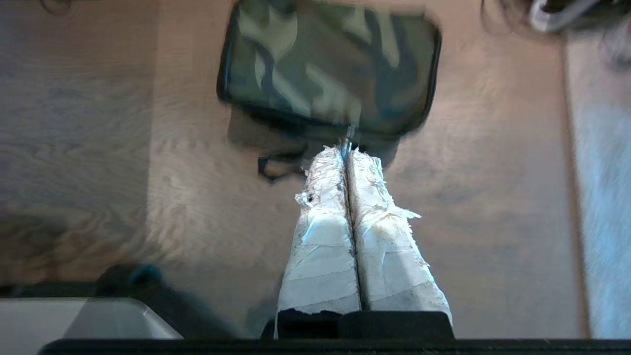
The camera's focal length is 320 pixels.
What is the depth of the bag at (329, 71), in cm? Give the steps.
Actual span: about 31.0 cm
Endpoints: (221, 59), (434, 84)
Span in pixels = sqrt((434 - 221)^2 + (84 - 59)^2) = 214 px
Distance = focal length * actual span / span in pixels = 320 * 31.0 / 214 = 46.4 cm
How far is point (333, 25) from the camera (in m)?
0.47
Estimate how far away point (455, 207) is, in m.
0.61
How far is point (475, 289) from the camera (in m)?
0.60
